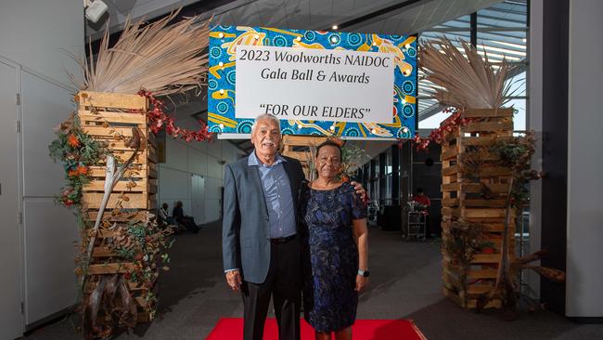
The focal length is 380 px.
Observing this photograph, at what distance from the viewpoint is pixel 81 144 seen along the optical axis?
3.21m

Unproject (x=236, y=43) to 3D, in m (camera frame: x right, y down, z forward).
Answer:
(-0.59, -1.15, 3.47)

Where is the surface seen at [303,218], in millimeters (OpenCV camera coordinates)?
(13, 268, 2100)

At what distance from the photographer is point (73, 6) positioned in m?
4.01

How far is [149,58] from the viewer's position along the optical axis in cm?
338

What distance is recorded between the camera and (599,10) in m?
3.55

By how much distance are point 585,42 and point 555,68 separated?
34cm

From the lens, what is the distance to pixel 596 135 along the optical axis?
3.54 m

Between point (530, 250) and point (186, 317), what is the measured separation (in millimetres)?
3708

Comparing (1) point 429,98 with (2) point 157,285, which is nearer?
(2) point 157,285

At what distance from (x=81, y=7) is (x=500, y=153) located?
4.61 m

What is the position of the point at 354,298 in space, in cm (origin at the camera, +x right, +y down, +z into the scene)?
(30, 73, 216)

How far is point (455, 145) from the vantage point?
166 inches

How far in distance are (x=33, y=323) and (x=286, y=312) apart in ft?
8.58

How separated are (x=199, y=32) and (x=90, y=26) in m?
3.39

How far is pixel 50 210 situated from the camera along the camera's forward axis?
3.55 meters

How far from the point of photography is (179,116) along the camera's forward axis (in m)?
12.2

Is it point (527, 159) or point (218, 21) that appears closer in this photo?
point (527, 159)

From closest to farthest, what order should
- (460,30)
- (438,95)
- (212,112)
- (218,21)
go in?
(212,112) < (438,95) < (218,21) < (460,30)

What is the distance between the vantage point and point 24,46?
3402 millimetres

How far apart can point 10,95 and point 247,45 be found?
2008mm

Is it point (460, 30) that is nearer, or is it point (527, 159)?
point (527, 159)

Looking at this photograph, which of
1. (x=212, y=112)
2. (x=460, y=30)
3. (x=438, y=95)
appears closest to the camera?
(x=212, y=112)
